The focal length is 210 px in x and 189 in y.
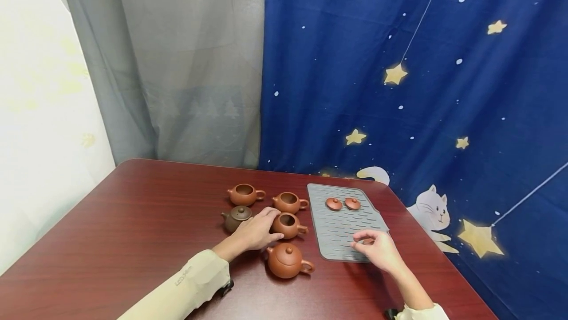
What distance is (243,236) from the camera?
42.2 cm

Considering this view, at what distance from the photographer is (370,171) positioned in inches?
33.75

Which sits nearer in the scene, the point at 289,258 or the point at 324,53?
the point at 289,258

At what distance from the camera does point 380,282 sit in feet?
1.62

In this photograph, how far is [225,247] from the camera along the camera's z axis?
39.8 centimetres

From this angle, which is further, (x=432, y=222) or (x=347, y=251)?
(x=432, y=222)

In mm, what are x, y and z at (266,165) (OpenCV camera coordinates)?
(-84, 25, 784)

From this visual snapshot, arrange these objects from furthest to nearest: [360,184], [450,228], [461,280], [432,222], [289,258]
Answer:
[360,184], [432,222], [450,228], [461,280], [289,258]

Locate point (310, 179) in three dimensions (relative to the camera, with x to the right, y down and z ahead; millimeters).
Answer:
(79, 86, 803)

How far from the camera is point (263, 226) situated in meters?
0.45

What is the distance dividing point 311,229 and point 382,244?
199 mm

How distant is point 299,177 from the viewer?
805 mm

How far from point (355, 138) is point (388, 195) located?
0.968 ft

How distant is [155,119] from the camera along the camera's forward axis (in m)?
0.71

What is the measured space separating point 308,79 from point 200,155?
18.07 inches

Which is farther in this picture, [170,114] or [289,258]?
[170,114]

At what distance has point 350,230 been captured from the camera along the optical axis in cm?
62.1

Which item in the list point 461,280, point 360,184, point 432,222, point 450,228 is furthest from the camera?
point 360,184

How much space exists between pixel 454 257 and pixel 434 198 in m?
0.19

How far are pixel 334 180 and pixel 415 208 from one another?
0.995 ft

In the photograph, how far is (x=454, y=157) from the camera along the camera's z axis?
63.9 centimetres

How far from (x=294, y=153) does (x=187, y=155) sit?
0.38 meters

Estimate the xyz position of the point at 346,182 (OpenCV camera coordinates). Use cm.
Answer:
(22.8, 10.3, 84.1)
